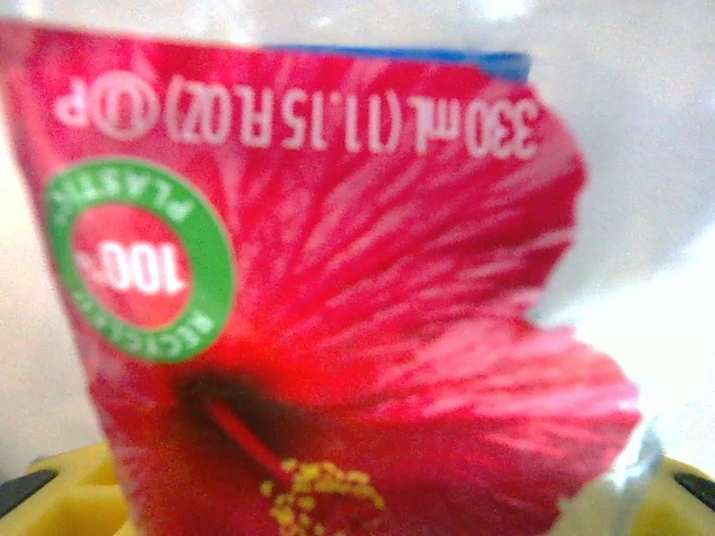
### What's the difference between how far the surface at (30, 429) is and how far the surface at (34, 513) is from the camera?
Approx. 31.4 cm

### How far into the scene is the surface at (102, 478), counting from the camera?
Approx. 6.4 cm

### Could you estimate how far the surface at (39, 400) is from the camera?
Approx. 35.3 cm

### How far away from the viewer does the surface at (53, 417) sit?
Approx. 34.8 cm

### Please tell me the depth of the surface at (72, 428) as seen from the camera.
Approx. 33.9 cm

